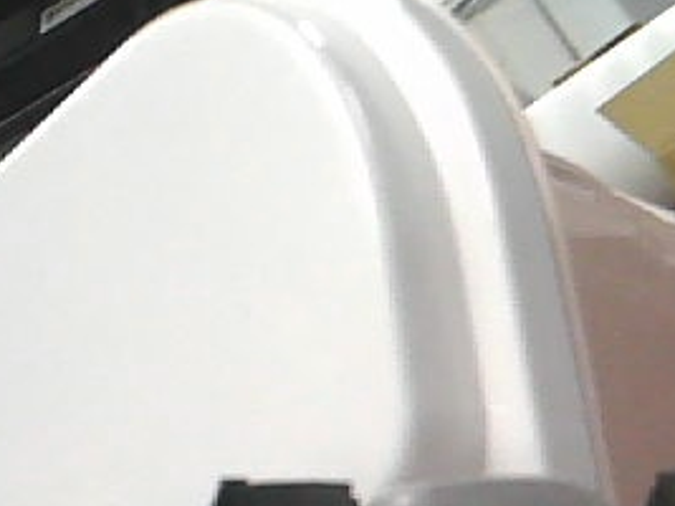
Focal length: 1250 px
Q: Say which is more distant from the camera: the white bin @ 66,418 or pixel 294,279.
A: the white bin @ 66,418
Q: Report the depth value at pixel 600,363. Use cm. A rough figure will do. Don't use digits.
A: fourteen centimetres
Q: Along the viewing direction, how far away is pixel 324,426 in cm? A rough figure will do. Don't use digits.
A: twelve centimetres
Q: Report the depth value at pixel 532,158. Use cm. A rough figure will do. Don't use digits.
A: thirteen centimetres
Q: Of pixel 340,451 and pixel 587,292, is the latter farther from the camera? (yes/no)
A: yes
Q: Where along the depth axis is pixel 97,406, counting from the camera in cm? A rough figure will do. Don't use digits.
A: sixteen centimetres
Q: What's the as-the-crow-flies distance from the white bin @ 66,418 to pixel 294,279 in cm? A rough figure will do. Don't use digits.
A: five centimetres
